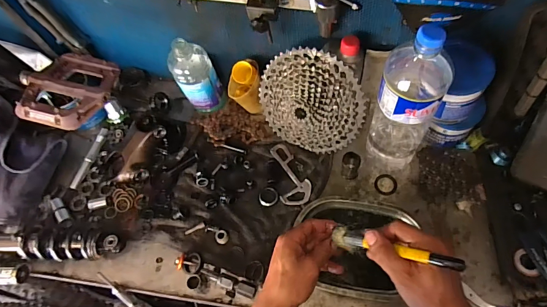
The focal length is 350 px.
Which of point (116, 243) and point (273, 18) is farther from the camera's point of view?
point (116, 243)

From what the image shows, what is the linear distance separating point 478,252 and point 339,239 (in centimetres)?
27.3

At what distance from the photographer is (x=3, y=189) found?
67.2 centimetres

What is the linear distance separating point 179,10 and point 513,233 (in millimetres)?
642

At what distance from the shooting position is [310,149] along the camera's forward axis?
655 mm

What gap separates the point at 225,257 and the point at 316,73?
0.342 m

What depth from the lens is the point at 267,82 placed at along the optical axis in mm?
627

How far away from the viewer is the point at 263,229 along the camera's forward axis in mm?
607

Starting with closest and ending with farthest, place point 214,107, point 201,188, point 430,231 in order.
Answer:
point 430,231, point 201,188, point 214,107

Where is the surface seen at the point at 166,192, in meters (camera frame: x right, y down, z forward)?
(-0.196, 0.072, 0.668)

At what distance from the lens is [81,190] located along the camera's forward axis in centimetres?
69.0

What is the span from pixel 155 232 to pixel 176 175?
0.109m

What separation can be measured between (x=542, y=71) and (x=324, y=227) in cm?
38.3

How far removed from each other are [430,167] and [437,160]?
0.019 meters

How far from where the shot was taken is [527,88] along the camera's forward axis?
490mm

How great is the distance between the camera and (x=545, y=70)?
1.476 feet

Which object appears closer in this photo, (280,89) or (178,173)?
(280,89)

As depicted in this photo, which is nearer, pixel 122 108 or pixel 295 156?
pixel 295 156

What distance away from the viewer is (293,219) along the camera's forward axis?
60.5 cm

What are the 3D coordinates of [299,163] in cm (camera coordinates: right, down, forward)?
(5.0, 1.9, 65.2)

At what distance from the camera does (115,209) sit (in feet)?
2.195

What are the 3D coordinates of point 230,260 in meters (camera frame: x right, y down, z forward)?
(-0.070, 0.177, 0.589)

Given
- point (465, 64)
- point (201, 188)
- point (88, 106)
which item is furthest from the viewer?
point (201, 188)
